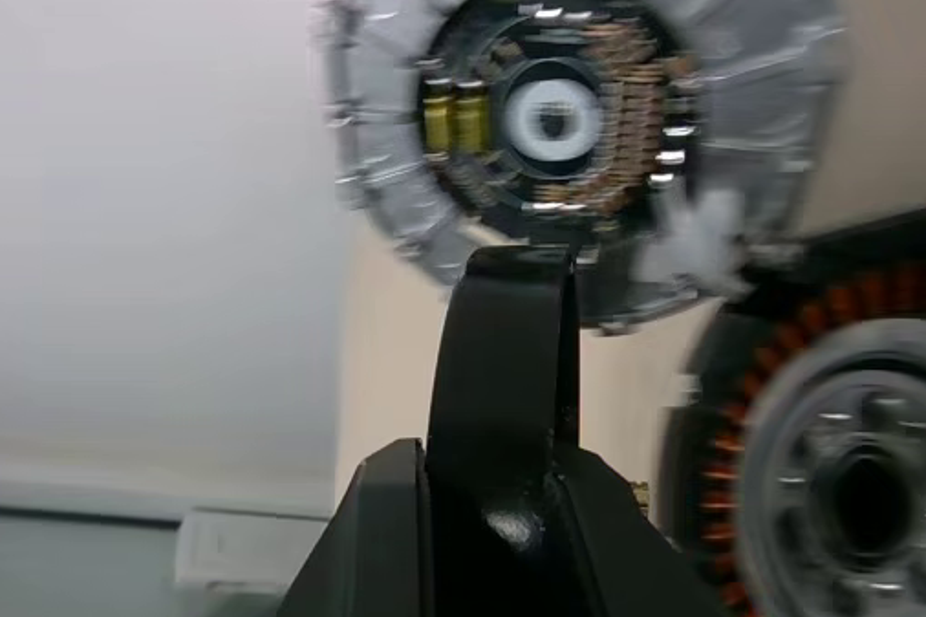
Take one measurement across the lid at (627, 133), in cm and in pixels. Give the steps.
True span ≈ 8.4 cm
Opposite edges: (335, 133), (818, 133)
Span in the image = 818 - 335 = 483 px
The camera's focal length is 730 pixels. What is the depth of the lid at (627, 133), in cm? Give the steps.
Distance = focal length * true span / span in the image = 730 * 8.4 / 483 = 12.7 cm
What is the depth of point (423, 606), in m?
0.06
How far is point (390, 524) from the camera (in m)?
0.07
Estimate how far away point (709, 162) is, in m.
0.12
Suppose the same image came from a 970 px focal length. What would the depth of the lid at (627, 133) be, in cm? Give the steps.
Distance = focal length * true span / span in the image = 970 * 8.4 / 483 = 16.9 cm
